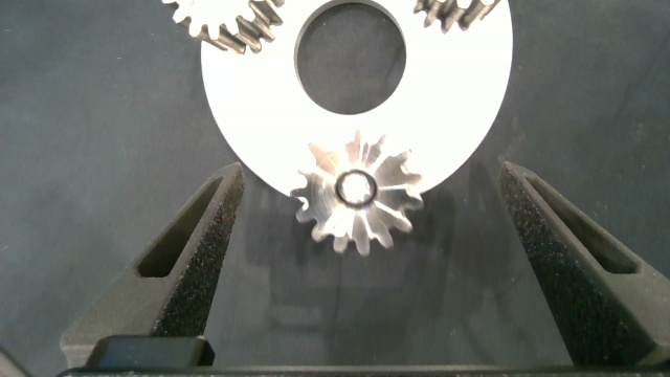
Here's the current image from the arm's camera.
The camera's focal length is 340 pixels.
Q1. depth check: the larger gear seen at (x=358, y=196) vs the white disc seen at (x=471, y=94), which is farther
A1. white disc

